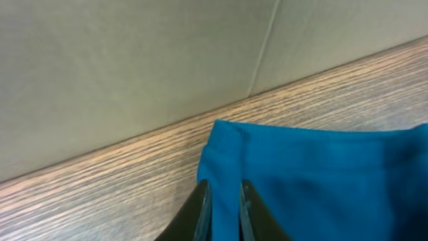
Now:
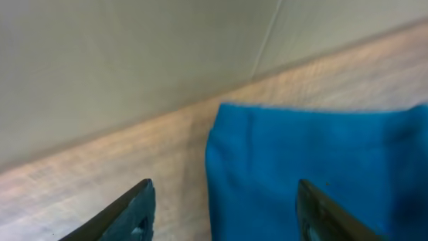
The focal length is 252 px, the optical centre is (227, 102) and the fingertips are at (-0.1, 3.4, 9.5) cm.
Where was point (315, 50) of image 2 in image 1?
[315, 66]
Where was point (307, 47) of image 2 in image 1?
[306, 63]
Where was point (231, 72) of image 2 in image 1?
[225, 89]
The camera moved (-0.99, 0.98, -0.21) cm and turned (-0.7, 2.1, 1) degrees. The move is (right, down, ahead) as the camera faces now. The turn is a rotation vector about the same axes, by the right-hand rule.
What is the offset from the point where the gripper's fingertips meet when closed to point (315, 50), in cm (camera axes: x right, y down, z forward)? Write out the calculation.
Same point in image 1: (315, 66)
Lens distortion: small
With the camera's turn undone = (315, 66) rotated by (0.7, -2.1, -1) degrees = (304, 62)
Disparity in y = 62 - 50 = 12 px
Pixels from centre = 62 - 102 = -40 px
Depth = (focal length · move down - pixels from centre · move ahead) / disparity = (252 · 0.98 - (-40) · (-0.21)) / 12 = (246.96 - 8.4) / 12 = 238.56 / 12 = 19.9 cm
Right of the camera = (x - centre x) · depth / focal length = (315 - 227) · 19.9 / 252 = 6.9 cm
Down from the camera = (y - centre y) · depth / focal length = (50 - 102) · 19.9 / 252 = -4.1 cm
From the fingertips = (right, down, depth) - fingertips = (6.9, -4.1, 19.9) - (-0.1, 3.4, 9.5) = (7.0, -7.5, 10.4) cm
Between the fingers? no
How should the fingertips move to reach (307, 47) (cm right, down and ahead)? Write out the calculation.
Same point in image 1: (306, 63)
Lens distortion: small
With the camera's turn undone = (306, 63) rotated by (0.7, -2.1, -1) degrees = (295, 59)
Disparity in x = 295 - 307 = -12 px
Pixels from centre = 295 - 227 = 68 px
Depth = (focal length · move right - pixels from centre · move ahead) / disparity = (252 · (-0.99) - 68 · (-0.21)) / (-12) = (-249.48 - (-14.28)) / (-12) = -235.2 / (-12) = 19.6 cm
Right of the camera = (x - centre x) · depth / focal length = (307 - 227) · 19.6 / 252 = 6.2 cm
Down from the camera = (y - centre y) · depth / focal length = (47 - 102) · 19.6 / 252 = -4.3 cm
From the fingertips = (right, down, depth) - fingertips = (6.2, -4.3, 19.6) - (-0.1, 3.4, 9.5) = (6.3, -7.7, 10.1) cm
Between the fingers? no
